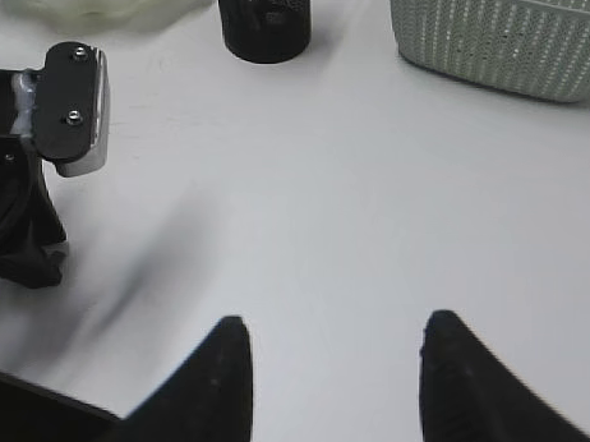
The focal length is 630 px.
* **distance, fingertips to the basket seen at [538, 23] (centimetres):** 39.7
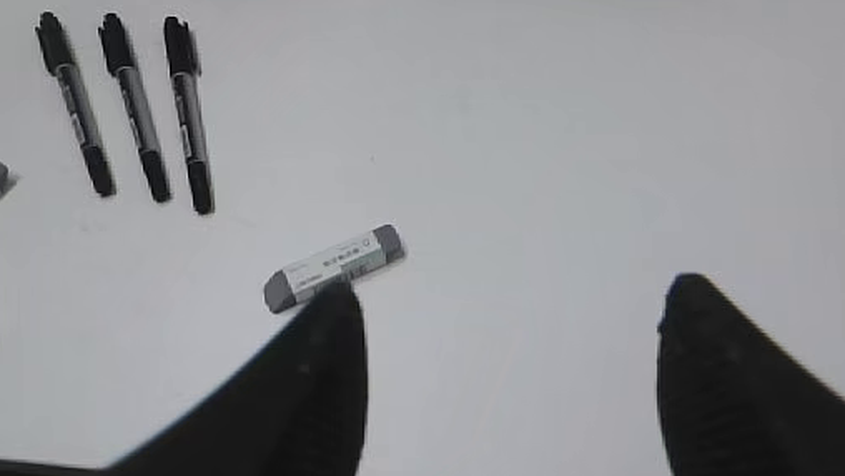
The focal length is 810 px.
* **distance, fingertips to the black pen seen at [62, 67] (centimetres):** 40.5
